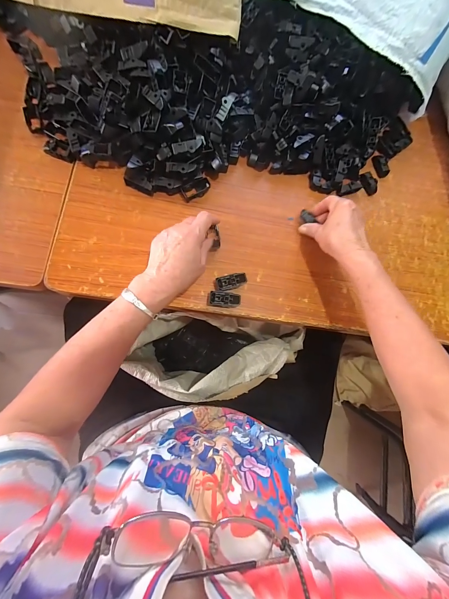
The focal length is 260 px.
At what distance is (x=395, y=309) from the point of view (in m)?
0.328

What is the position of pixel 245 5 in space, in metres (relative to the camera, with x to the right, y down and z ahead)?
(0.037, -0.520, 0.455)

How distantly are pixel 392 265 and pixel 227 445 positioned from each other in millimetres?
434

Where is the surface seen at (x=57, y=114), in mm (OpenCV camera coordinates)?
(-276, -305, 424)

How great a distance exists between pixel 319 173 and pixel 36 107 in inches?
19.74

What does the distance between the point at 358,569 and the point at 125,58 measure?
700 mm

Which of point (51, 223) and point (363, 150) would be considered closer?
point (51, 223)

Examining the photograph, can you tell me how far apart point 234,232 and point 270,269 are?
93 millimetres

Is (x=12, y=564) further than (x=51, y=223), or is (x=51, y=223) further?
(x=51, y=223)

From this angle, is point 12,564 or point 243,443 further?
point 243,443

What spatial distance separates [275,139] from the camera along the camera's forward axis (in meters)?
0.456

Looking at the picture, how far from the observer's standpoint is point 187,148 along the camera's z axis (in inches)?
15.99

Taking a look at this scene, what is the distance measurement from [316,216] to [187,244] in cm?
25.1

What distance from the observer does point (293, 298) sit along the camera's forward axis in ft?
1.454

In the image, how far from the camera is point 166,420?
418 mm

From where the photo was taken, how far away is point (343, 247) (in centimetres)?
37.8

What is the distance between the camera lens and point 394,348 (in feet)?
1.061

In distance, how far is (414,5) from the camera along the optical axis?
41.0cm

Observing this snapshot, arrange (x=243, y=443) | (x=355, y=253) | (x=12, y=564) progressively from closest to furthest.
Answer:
(x=12, y=564)
(x=243, y=443)
(x=355, y=253)

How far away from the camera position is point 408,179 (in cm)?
52.7

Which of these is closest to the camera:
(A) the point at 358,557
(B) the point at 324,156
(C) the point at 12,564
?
(C) the point at 12,564

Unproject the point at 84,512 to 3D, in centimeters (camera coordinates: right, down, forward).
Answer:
(-11.6, 17.5, 21.2)

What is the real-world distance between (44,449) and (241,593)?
0.696 ft
